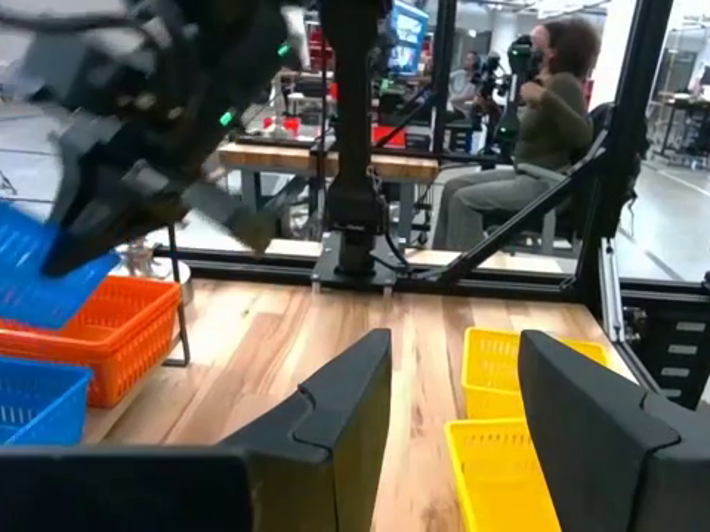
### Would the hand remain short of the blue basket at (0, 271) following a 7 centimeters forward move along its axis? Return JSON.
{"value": true}

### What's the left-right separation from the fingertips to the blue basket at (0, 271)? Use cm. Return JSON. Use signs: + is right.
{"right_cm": -23.5}

